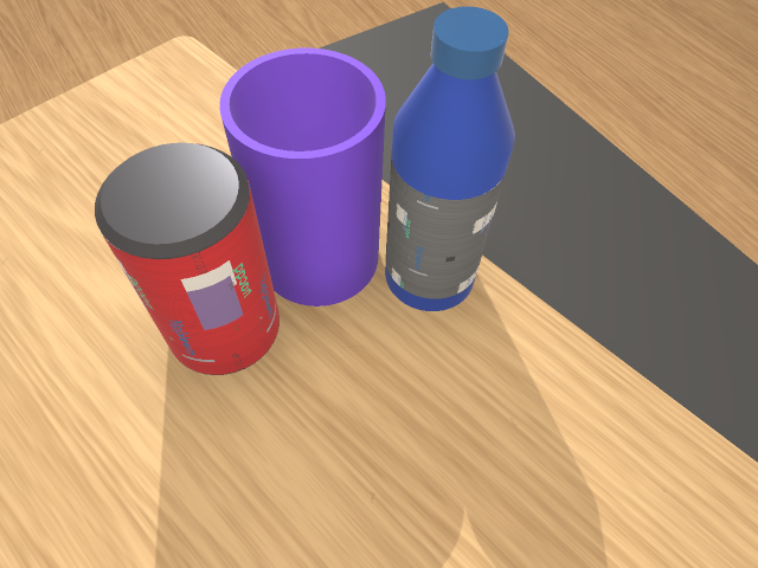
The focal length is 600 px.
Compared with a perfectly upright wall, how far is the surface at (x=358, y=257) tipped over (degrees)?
0 degrees
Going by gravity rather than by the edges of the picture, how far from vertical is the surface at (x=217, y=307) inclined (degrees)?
0 degrees
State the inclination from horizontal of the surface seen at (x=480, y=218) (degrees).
90 degrees
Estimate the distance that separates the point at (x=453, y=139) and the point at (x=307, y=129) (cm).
12 cm
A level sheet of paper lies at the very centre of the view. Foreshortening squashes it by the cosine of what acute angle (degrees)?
33 degrees
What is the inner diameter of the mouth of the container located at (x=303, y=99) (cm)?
7 cm
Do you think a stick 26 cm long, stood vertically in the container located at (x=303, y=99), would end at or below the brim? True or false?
false
